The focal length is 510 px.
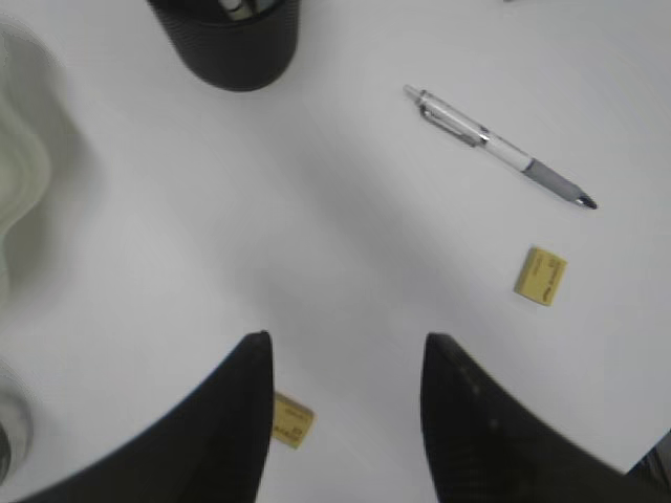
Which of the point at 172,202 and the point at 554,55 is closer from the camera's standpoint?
the point at 172,202

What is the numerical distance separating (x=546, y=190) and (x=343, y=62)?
0.513ft

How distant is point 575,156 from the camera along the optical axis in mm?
342

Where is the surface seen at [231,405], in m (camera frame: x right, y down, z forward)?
(-0.017, 0.029, 0.086)

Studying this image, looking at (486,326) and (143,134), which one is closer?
(143,134)

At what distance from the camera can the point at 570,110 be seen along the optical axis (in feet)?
1.123

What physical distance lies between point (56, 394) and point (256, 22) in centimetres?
23.9

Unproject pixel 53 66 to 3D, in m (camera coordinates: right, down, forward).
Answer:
(-0.165, -0.098, 0.305)

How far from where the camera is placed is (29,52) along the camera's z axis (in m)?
0.304

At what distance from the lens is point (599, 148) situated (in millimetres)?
344

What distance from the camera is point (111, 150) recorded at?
0.309 meters

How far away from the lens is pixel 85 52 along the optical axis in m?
0.308

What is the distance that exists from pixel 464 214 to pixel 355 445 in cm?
16.2

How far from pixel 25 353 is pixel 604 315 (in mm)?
360

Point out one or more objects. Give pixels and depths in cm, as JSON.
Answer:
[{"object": "loose pen", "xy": [502, 152], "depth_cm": 33.6}]

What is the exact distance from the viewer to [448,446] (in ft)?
0.318

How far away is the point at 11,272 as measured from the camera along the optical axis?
0.989ft

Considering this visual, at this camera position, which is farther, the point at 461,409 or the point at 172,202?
the point at 172,202
